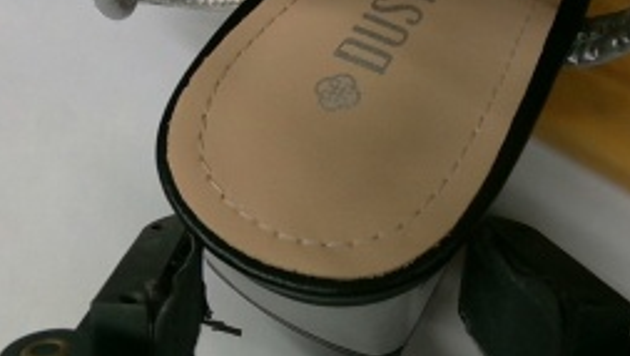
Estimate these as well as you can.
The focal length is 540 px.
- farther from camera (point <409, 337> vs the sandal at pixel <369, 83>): point <409, 337>
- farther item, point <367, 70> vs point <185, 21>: point <185, 21>
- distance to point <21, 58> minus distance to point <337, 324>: 9 cm
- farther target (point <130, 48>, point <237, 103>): point <130, 48>
